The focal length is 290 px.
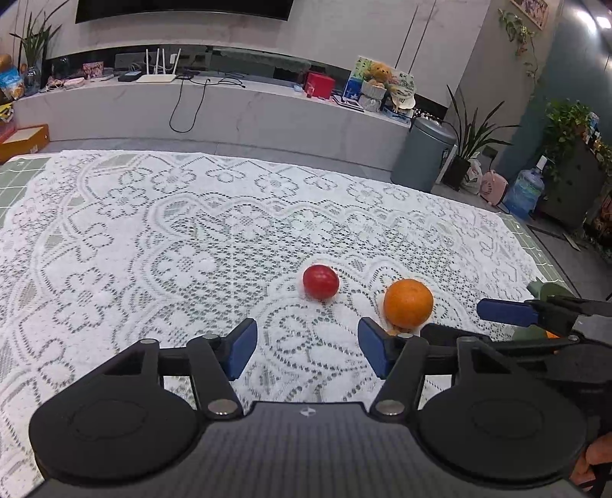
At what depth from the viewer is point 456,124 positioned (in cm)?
163.1

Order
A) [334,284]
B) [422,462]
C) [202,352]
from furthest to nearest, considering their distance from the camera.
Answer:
[334,284], [202,352], [422,462]

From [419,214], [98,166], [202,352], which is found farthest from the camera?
[419,214]

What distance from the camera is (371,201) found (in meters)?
0.42

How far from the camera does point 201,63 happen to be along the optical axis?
1.22 metres

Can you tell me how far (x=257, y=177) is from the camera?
384 millimetres

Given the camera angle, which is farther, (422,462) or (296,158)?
(296,158)

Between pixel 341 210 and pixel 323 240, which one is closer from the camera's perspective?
pixel 323 240

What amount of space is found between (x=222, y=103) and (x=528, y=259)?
4.490 ft

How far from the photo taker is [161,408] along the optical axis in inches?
2.15

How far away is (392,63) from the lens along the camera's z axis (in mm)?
1378

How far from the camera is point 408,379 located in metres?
0.07

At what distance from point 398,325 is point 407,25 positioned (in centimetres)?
178.3

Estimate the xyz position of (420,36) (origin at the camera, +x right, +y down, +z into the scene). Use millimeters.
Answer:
(685, -1326, 1247)

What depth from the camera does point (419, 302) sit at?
23.6 cm

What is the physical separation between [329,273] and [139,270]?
171mm

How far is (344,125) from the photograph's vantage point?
4.581 feet

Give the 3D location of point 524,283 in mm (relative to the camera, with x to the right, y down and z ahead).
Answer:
(370, 47, 383)

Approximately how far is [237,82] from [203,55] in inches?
11.18

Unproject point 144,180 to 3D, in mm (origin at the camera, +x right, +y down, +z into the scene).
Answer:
(-212, -98, 320)

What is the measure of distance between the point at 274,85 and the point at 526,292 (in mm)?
1508

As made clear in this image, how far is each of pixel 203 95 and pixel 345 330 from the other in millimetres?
1348

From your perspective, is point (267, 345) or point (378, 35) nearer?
point (267, 345)
